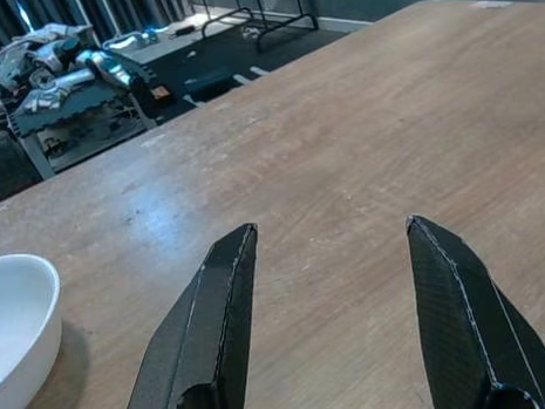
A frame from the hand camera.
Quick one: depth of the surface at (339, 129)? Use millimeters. ~465 mm
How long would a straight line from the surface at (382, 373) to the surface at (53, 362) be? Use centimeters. ~19.1 cm
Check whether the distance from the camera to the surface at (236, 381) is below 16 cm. yes
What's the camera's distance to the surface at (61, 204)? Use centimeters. ~49.5 cm
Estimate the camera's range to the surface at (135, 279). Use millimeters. ~350 mm
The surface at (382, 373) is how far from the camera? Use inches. ~9.3 in
